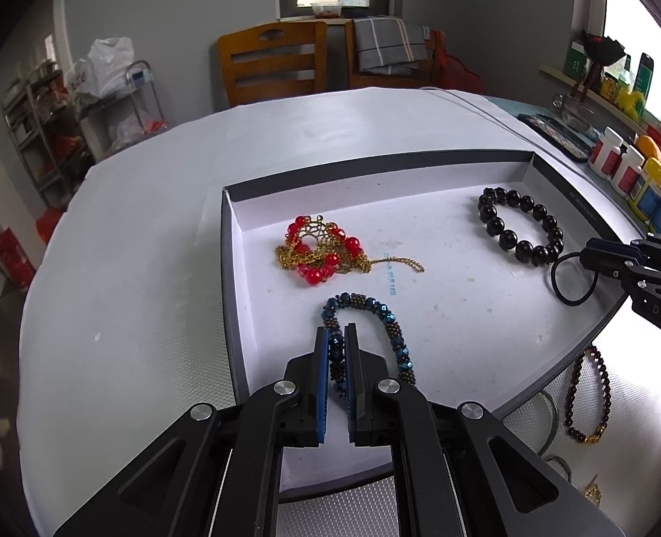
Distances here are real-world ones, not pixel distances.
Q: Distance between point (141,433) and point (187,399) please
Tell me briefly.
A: Roughly 4.1 centimetres in a straight line.
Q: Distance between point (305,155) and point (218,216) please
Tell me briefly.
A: Approximately 11.0 centimetres.
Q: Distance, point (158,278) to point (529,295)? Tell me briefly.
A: It's about 26.3 centimetres.
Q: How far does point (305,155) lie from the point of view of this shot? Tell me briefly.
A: The depth is 25.7 centimetres.
